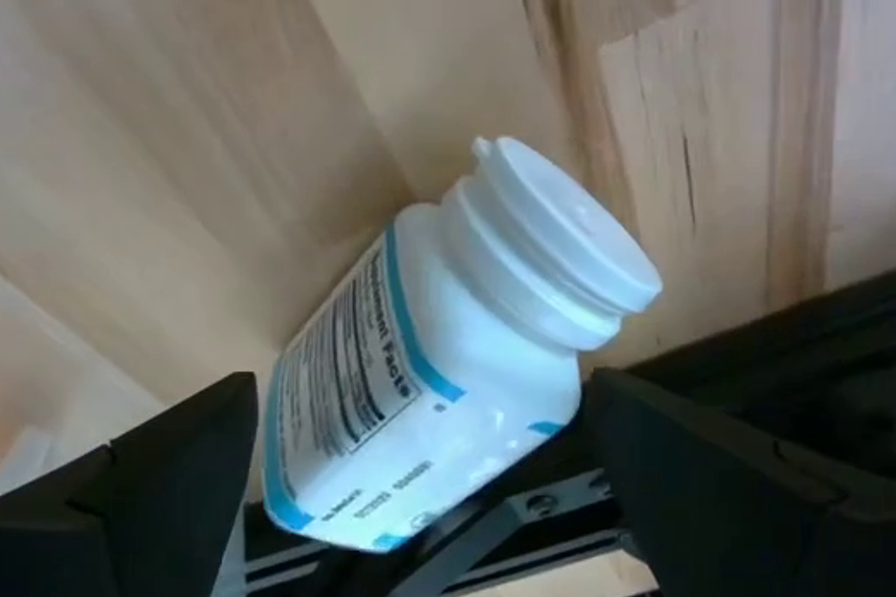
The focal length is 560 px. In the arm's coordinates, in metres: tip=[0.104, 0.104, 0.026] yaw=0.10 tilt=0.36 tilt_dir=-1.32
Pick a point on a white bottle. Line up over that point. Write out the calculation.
White bottle: at (423, 389)
Spot straight below the gripper: (440, 405)
Offset right in the image ~ -0.005 m
Offset up in the image ~ 0.012 m
Image right, in the arm's axes = (cos(yaw), sin(yaw)) = (cos(0.10), sin(0.10)) = (0.995, 0.100)
Image up, in the arm's axes = (-sin(yaw), cos(yaw)) = (-0.100, 0.995)
Move = offset right * image right + offset up * image up = -0.005 * (0.995, 0.100) + 0.012 * (-0.100, 0.995) = (-0.006, 0.011) m
Goal = tip + move = (0.104, 0.104) + (-0.006, 0.011) = (0.098, 0.115) m
Length of the move = sqrt((-0.006)**2 + 0.011**2) = 0.013 m
Lined up already (within 0.02 m)? 0.013 < 0.02, so yes
